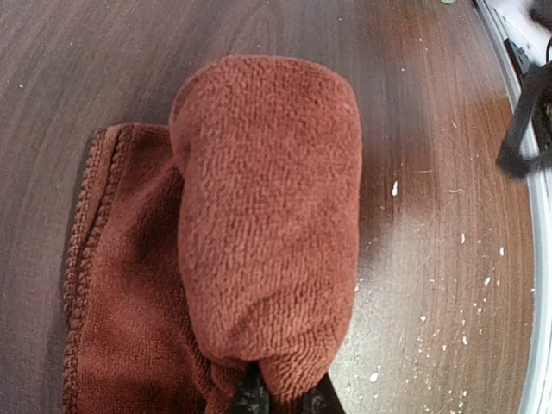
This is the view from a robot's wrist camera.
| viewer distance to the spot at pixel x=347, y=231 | 3.0 in. |
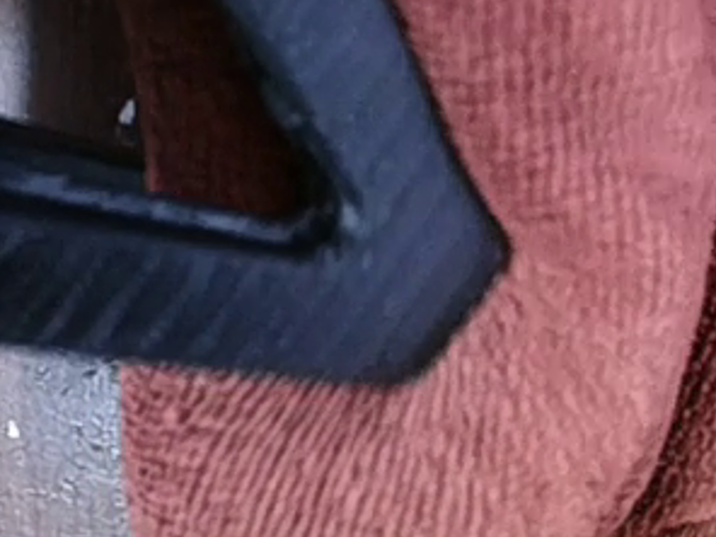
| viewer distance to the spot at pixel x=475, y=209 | 2.7 in. |
